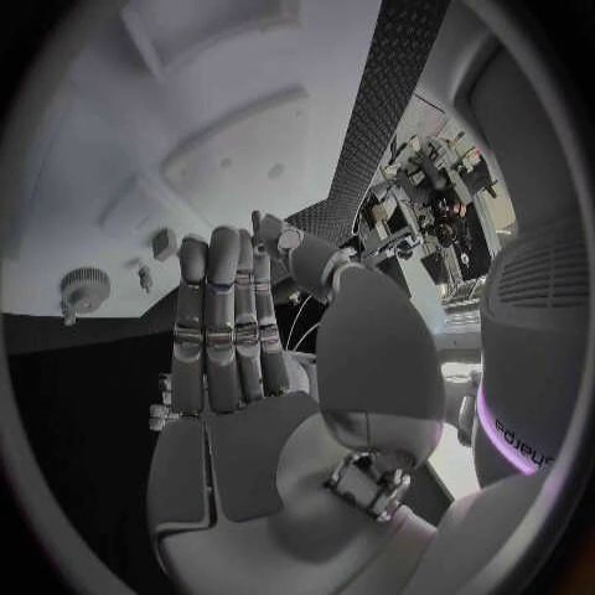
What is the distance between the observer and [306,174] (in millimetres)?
172

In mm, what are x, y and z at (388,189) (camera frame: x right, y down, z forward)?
(731, -658, 1052)

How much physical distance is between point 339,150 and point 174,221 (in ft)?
0.594

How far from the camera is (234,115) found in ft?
0.259

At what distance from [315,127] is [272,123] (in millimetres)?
44

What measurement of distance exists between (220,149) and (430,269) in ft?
10.812

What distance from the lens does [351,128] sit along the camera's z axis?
133 mm

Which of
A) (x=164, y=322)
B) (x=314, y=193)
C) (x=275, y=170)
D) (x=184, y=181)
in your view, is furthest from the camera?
(x=164, y=322)

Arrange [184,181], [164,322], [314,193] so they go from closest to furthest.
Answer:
1. [184,181]
2. [314,193]
3. [164,322]

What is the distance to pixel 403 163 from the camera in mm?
1677

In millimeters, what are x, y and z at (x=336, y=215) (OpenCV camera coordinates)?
(93, -139, 333)

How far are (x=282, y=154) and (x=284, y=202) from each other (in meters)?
0.077

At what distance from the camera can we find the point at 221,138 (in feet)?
0.285

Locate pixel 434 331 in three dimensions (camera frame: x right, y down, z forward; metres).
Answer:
(2.644, 0.531, 2.423)

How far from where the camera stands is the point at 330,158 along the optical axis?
16.2cm

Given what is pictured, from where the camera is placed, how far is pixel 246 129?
90 millimetres

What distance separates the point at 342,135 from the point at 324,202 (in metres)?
0.125

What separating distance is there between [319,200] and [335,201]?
5.1cm

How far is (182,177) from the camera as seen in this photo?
0.316 feet

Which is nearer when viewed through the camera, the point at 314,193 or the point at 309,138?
the point at 309,138

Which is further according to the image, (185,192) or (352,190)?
(352,190)

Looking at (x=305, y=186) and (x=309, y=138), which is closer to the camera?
(x=309, y=138)

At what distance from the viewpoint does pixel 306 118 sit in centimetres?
10.4
